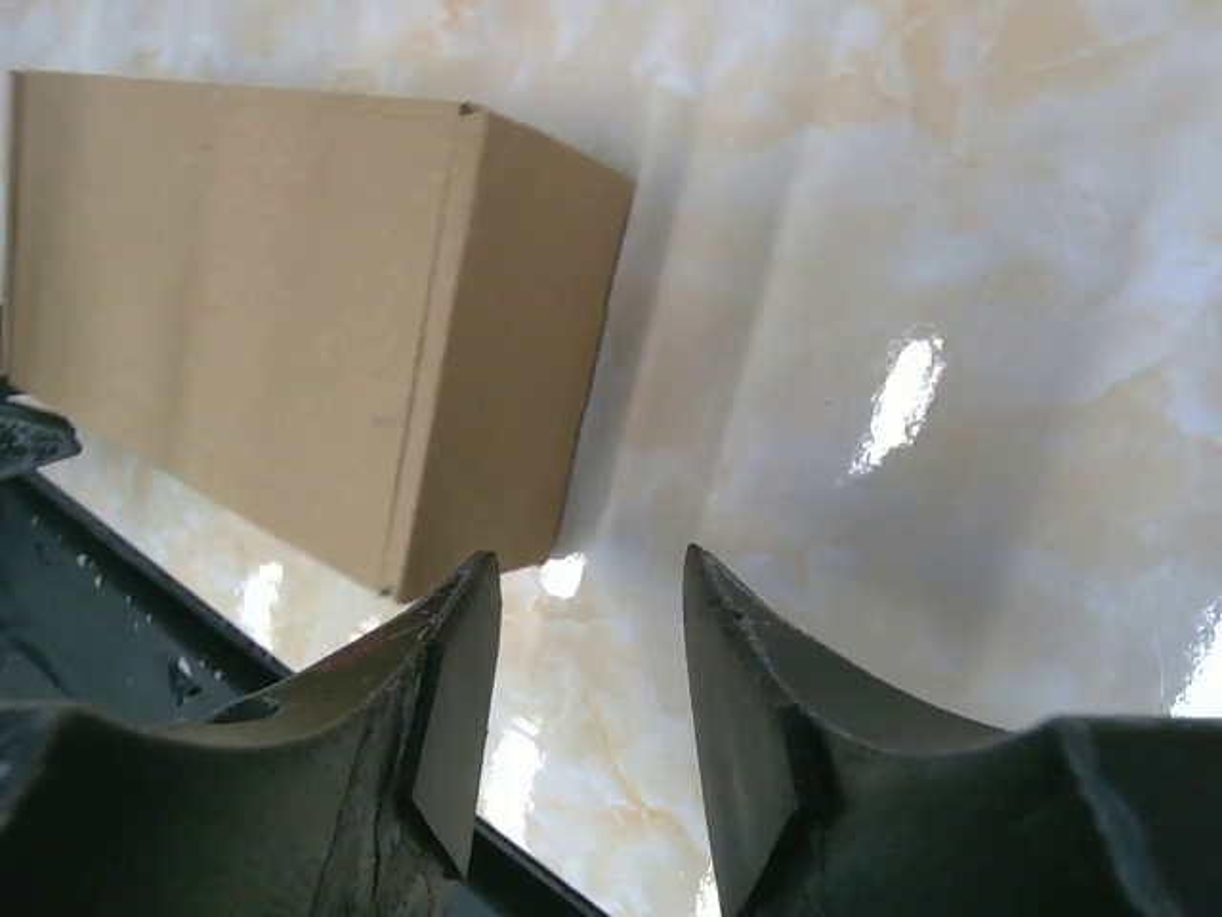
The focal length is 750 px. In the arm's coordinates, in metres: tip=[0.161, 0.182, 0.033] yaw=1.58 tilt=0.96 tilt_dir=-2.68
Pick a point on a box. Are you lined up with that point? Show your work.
Box: pixel (287, 306)
Spot straight below the gripper: (657, 548)
Offset right in the image ≈ -0.059 m
Offset up in the image ≈ 0.053 m
Image right, in the arm's axes = (cos(yaw), sin(yaw)) = (cos(1.58), sin(1.58)) = (-0.009, 1.000)
Image up, in the arm's axes = (-sin(yaw), cos(yaw)) = (-1.000, -0.009)
Move = offset right * image right + offset up * image up = -0.059 * (-0.009, 1.000) + 0.053 * (-1.000, -0.009) = (-0.052, -0.059) m
Target = tip + move = (0.161, 0.182) + (-0.052, -0.059) = (0.109, 0.123) m
Distance to move = sqrt((-0.052)^2 + (-0.059)^2) = 0.079 m
Lined up (within 0.02 m)? 0.079 >= 0.02, so no
